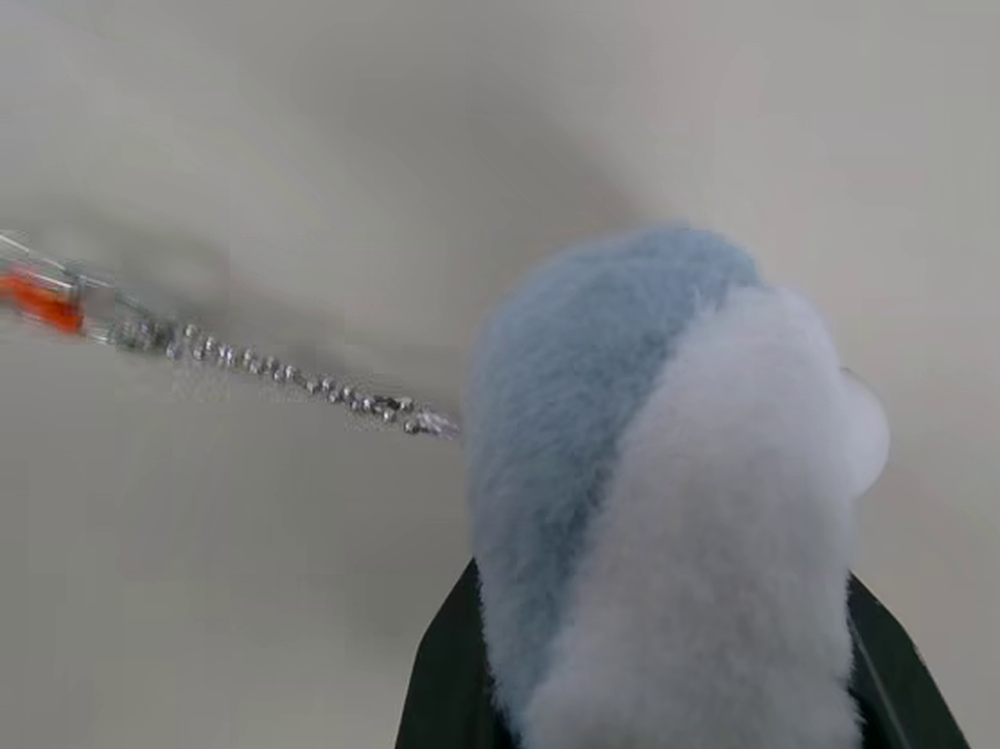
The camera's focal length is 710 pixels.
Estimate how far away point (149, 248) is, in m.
0.12
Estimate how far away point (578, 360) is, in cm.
6.8
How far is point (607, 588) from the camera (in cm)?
6.0
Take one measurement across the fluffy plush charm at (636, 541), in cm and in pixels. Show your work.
Real size: about 3.6 cm
Edges: (473, 544), (851, 539)
Size in pixels = sqrt((851 - 473)^2 + (544 - 539)^2) = 378 px
